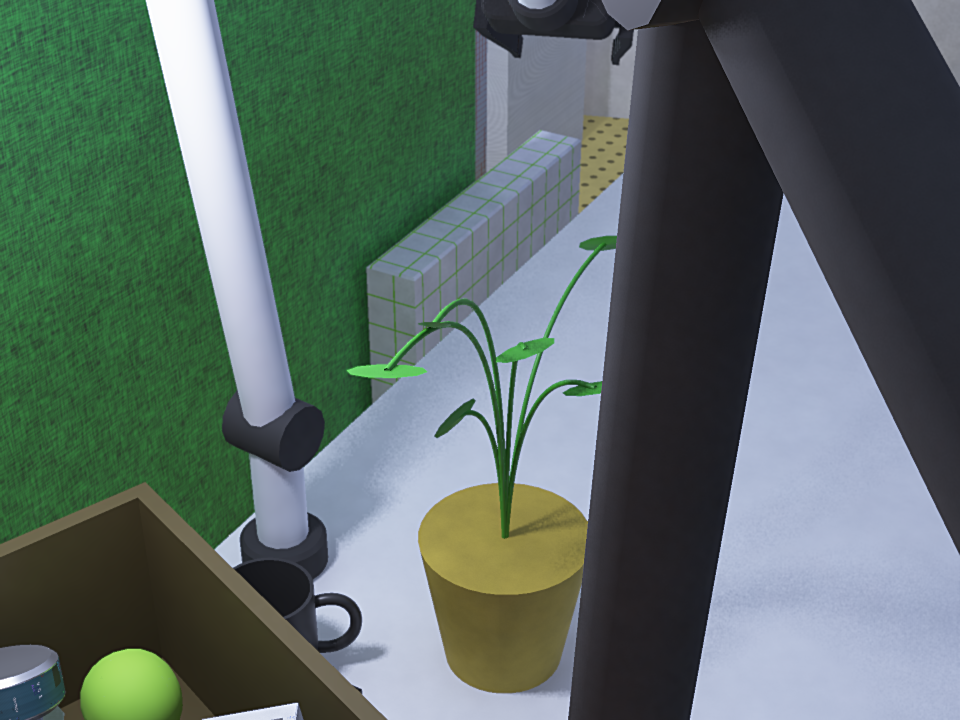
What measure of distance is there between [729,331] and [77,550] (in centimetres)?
67.1

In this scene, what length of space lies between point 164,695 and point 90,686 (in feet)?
0.172

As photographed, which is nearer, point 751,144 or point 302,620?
point 751,144

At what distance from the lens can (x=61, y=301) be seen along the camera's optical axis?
1.631 metres

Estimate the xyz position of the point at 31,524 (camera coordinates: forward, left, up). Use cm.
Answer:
(168.7, 50.2, -18.4)

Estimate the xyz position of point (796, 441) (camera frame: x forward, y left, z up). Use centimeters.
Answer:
(150.5, -31.6, -8.1)

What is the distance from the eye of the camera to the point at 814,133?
478 mm

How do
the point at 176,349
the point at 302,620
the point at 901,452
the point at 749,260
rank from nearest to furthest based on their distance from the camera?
the point at 749,260, the point at 302,620, the point at 901,452, the point at 176,349

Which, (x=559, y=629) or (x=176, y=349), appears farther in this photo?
(x=176, y=349)

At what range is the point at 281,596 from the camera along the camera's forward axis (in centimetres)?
123.9

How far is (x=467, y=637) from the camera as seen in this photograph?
1177mm

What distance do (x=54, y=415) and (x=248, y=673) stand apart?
674 mm

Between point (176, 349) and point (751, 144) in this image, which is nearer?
point (751, 144)

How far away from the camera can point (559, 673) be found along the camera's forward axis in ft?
4.047

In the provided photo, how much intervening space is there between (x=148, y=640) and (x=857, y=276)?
88.6cm

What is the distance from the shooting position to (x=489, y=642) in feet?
3.842

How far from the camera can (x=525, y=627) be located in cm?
115.9

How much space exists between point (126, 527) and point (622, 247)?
2.137ft

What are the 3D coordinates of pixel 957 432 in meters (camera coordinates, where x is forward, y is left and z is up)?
(0.440, -0.140, -0.021)

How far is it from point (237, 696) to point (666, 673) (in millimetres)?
476

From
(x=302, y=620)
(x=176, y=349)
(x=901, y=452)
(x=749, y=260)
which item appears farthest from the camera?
(x=176, y=349)

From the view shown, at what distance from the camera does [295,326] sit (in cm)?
207.1

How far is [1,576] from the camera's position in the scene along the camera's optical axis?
1100 mm
